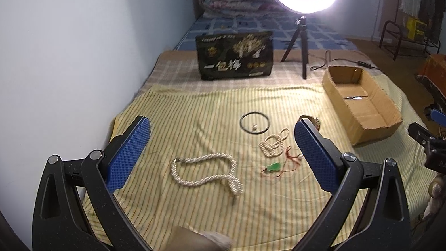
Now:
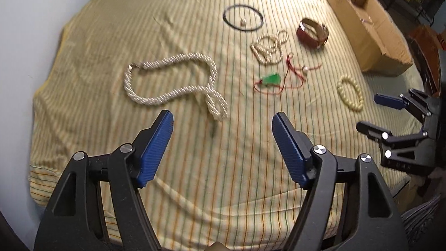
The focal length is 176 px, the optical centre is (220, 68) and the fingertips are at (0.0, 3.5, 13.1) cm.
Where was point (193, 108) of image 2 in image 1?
[219, 188]
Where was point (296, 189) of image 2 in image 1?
[292, 236]
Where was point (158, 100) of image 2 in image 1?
[196, 183]
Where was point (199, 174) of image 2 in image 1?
[223, 227]
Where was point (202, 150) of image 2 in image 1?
[225, 213]
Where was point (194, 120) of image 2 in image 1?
[220, 195]
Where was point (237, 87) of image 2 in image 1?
[249, 174]
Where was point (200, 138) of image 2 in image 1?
[224, 206]
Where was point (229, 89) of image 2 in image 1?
[244, 175]
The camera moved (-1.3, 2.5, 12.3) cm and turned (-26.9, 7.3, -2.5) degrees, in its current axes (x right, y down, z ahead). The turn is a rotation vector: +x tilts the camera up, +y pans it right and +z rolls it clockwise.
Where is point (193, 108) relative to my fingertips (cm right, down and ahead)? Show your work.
Match in image 1: (219, 188)
Lens distortion: too large to triangulate
Estimated depth ≈ 20.6 cm
Right of the camera ≈ -3.3 cm
Down from the camera ≈ 4.8 cm
Offset = (right, down, depth) - fingertips = (-3.3, 4.8, 20.6) - (0.0, 3.5, 13.1) = (-3.3, 1.3, 7.5) cm
Would the fingertips close on that exact spot? no
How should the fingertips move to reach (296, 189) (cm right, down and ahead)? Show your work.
Match in image 1: (292, 236)
Lens distortion: too large to triangulate
Estimated depth ≈ 15.7 cm
Right of the camera ≈ 9.1 cm
Down from the camera ≈ 14.3 cm
Offset = (right, down, depth) - fingertips = (9.1, 14.3, 15.7) - (0.0, 3.5, 13.1) = (9.1, 10.8, 2.6) cm
Would the fingertips close on that exact spot? no
